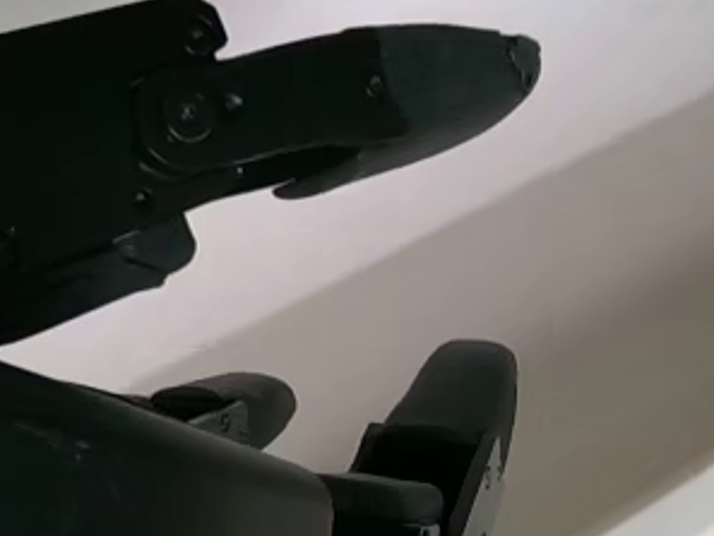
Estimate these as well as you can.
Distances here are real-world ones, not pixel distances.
| direct distance pixel 513,292–pixel 614,436 | 180 millimetres |
| greater camera distance (pixel 671,527, pixel 614,436) | Pixel 614,436 |
| pixel 409,243 depth (from camera) | 748 millimetres |
| closest to lens, pixel 580,75 or pixel 513,292 | Pixel 580,75 |
| pixel 515,265 depth value | 1011 millimetres |
| viewer distance to pixel 549,426 | 1005 millimetres |
| Euclidean pixel 671,527–pixel 515,265 | 312 millimetres |
